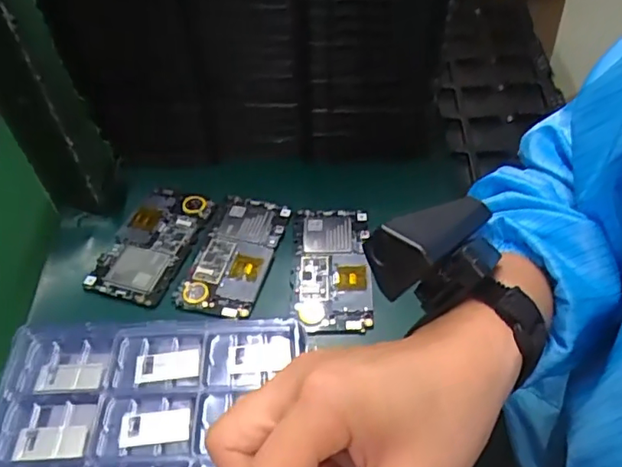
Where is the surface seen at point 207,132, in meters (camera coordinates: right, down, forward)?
(-0.100, -0.098, 0.559)

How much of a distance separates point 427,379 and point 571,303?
0.106m

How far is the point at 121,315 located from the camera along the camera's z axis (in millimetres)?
433

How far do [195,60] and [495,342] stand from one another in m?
0.374

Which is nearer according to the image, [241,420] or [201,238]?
[241,420]

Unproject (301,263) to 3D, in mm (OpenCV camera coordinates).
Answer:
(-8, 26, 477)

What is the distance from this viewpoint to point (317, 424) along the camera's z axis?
0.615ft

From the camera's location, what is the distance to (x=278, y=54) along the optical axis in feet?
1.620

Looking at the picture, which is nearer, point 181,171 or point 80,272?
point 80,272

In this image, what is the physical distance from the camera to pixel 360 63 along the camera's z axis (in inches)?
18.80

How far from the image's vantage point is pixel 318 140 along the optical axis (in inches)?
21.75

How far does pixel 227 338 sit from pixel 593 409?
0.805 feet

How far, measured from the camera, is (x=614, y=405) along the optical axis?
24.0 centimetres

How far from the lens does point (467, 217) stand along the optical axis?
0.882 feet

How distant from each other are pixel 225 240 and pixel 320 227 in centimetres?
8.5

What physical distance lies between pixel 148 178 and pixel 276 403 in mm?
431

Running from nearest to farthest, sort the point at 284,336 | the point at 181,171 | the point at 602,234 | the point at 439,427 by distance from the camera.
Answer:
the point at 439,427
the point at 602,234
the point at 284,336
the point at 181,171

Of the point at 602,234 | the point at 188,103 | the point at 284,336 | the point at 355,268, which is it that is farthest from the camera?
the point at 188,103

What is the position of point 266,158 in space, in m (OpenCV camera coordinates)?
(-0.045, -0.076, 0.584)

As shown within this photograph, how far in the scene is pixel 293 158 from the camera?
57.8 cm

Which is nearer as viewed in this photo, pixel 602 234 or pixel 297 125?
pixel 602 234

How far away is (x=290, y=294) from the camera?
0.454 metres
